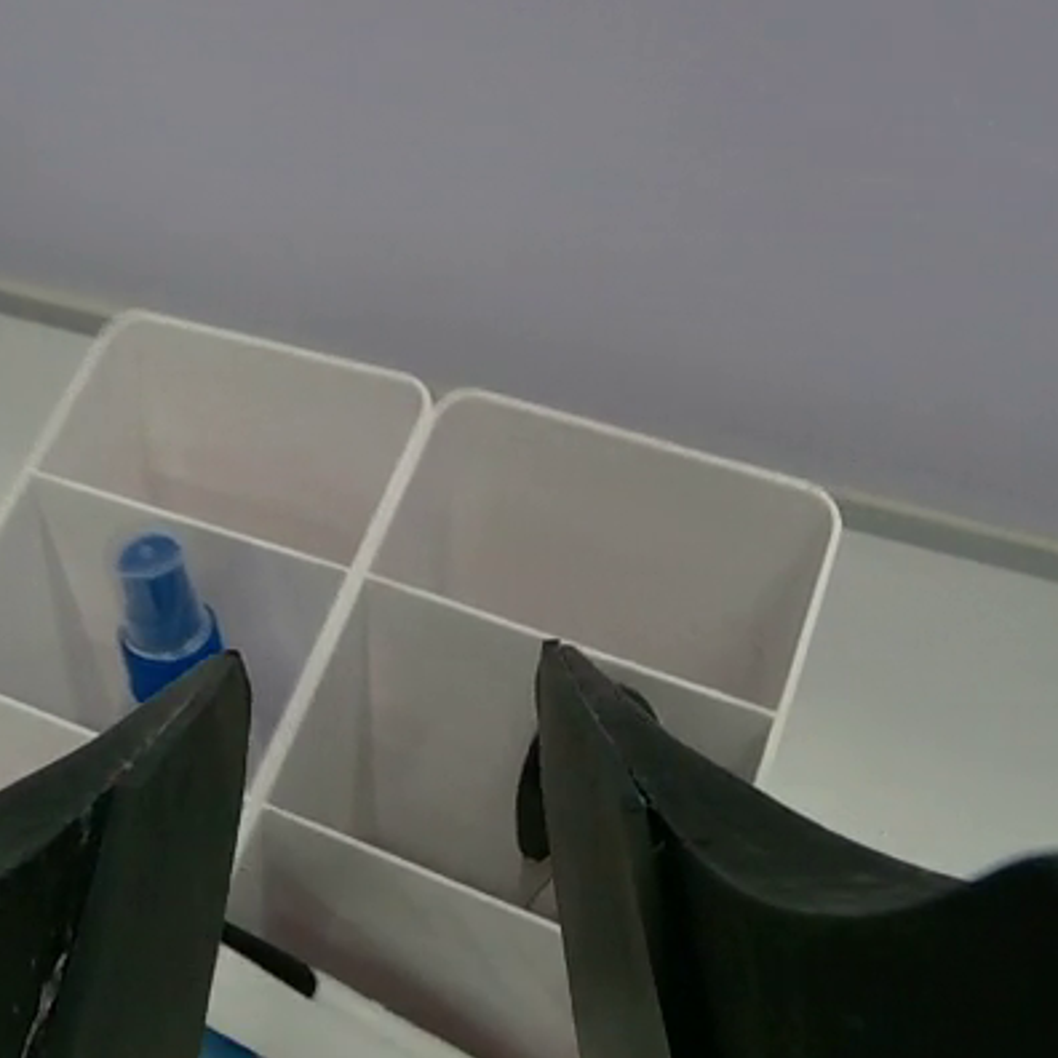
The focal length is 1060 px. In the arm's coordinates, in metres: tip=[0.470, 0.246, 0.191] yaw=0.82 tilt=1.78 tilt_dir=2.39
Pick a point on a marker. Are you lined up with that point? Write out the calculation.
Marker: at (311, 1040)
Spot straight below the gripper: (407, 1055)
Offset right in the picture ≈ -0.019 m
Offset up in the picture ≈ -0.005 m
Picture right, in the arm's axes = (cos(yaw), sin(yaw)) = (cos(0.82), sin(0.82)) = (0.682, 0.731)
Picture up, in the arm's axes = (-sin(yaw), cos(yaw)) = (-0.731, 0.682)
Move = offset right * picture right + offset up * picture up = -0.019 * (0.682, 0.731) + (-0.005) * (-0.731, 0.682) = (-0.009, -0.017) m
Goal = tip + move = (0.470, 0.246) + (-0.009, -0.017) = (0.461, 0.229) m
Distance to move = sqrt((-0.009)^2 + (-0.017)^2) = 0.019 m
Lined up (within 0.02 m)? 0.019 < 0.02, so yes
